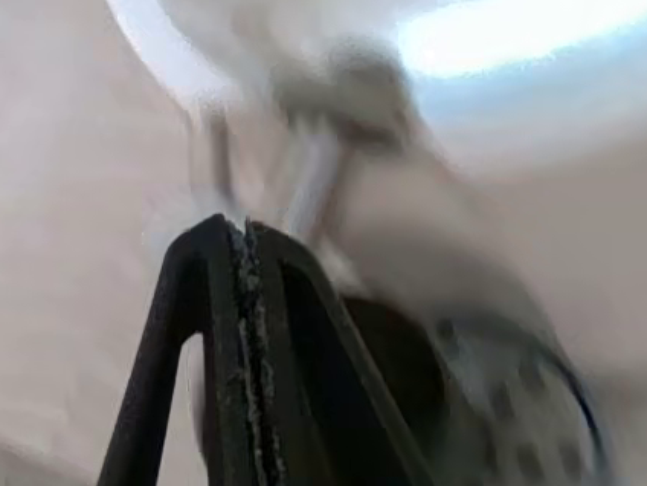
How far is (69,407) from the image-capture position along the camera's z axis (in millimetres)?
495

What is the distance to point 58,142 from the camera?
0.550m

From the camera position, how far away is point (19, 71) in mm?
578

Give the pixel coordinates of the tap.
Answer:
(350,95)

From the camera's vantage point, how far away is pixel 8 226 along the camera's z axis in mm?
545

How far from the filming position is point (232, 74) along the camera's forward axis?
22.9 centimetres

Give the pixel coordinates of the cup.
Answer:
(388,353)

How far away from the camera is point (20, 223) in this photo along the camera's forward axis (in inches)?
21.32

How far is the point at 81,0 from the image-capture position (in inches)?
22.66

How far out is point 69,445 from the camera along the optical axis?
489 millimetres
